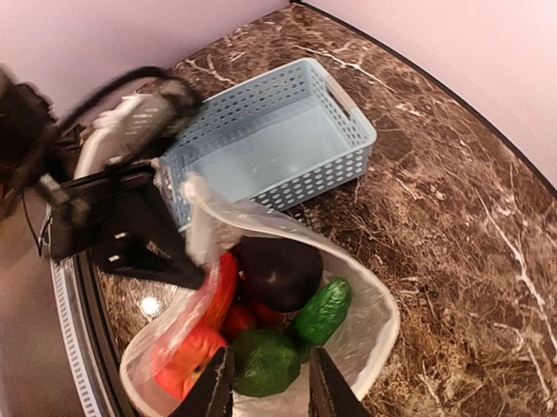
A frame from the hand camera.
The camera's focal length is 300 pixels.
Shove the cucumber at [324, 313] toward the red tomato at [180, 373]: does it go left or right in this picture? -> left
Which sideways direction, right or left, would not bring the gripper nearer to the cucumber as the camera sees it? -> left
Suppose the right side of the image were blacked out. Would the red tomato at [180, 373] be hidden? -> no
